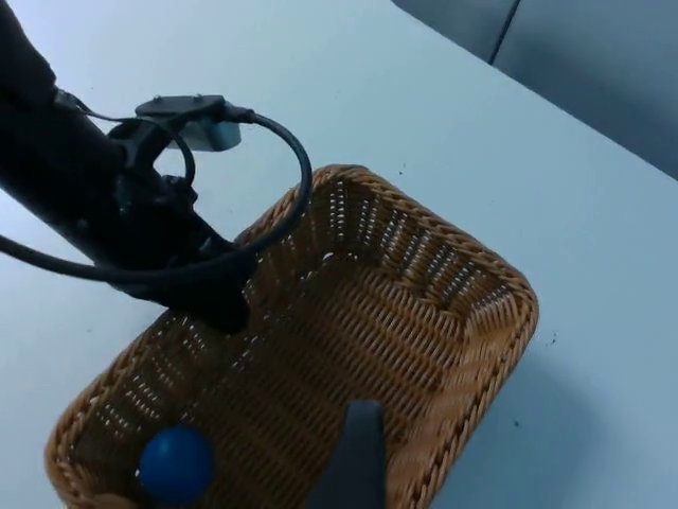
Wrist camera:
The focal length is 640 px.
Please determine whether the spot at (x=609, y=171) is closer to the camera than the spot at (x=152, y=134). no
Along the viewing direction, how far away is the spot at (x=461, y=65)? Report lengths in inches. Roughly 26 inches.
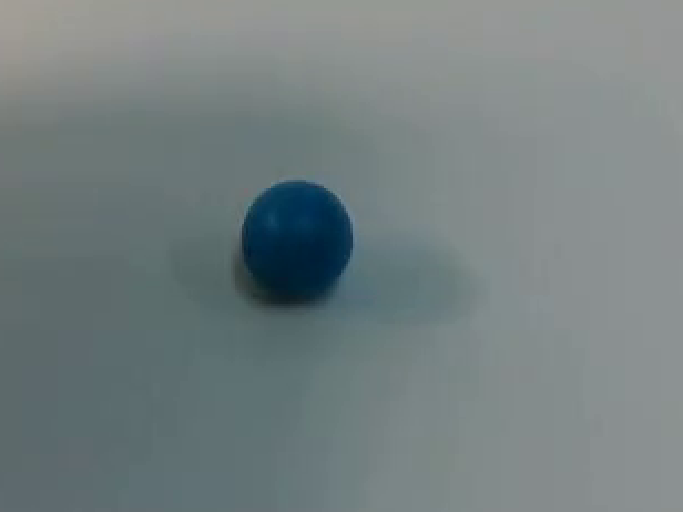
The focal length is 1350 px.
Please determine whether the spot at (x=391, y=105) is closer to the camera than the spot at (x=45, y=486). no
Along the viewing direction, how far away is the spot at (x=149, y=69)? Report lengths in inches. Roughly 25 inches.
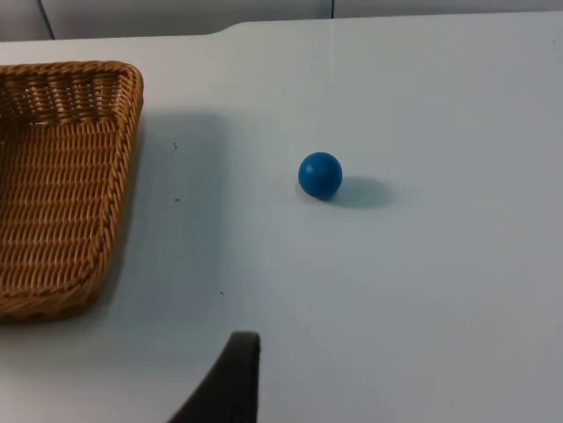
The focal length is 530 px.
Please determine whether the spot at (x=191, y=76) is closer to the camera than the spot at (x=443, y=235). no
Along the viewing direction, how far away is the spot at (x=517, y=123)? Report lengths in inches. Roughly 23 inches.
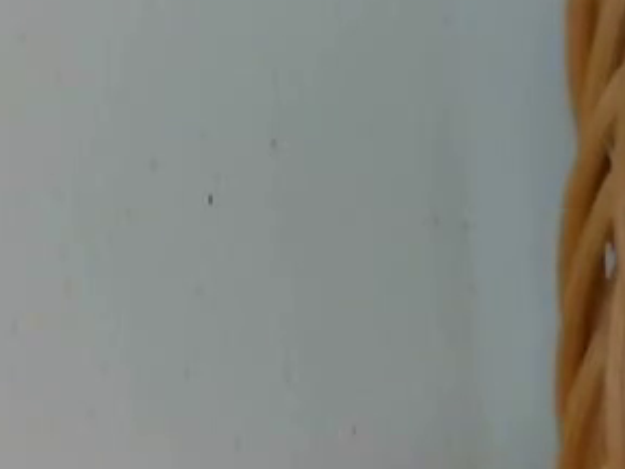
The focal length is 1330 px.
Please determine whether the spot at (x=587, y=313) is closer to the camera than the spot at (x=111, y=463). yes
Along the viewing direction, how far away is the spot at (x=172, y=131)? Report lengths in inches. Roughly 8 inches.
